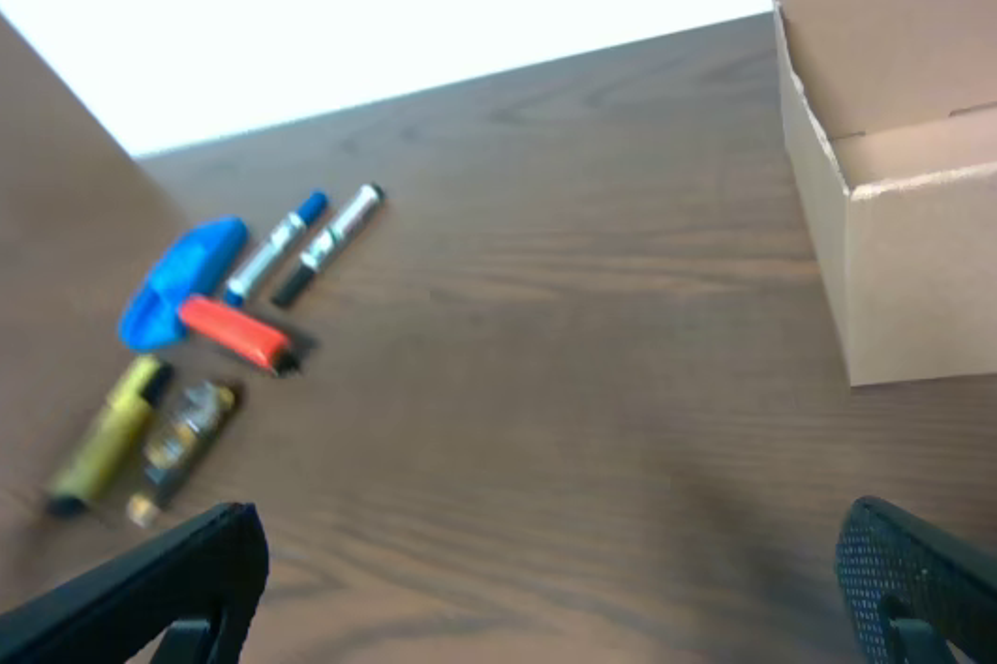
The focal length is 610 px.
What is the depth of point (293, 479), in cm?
33.0
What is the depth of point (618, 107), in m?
0.499
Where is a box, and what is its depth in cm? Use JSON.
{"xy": [966, 92], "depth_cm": 33.5}
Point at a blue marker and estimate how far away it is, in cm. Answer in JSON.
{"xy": [252, 272], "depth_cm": 48.9}
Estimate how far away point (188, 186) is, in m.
0.740
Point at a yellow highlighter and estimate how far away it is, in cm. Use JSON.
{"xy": [85, 477], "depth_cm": 37.7}
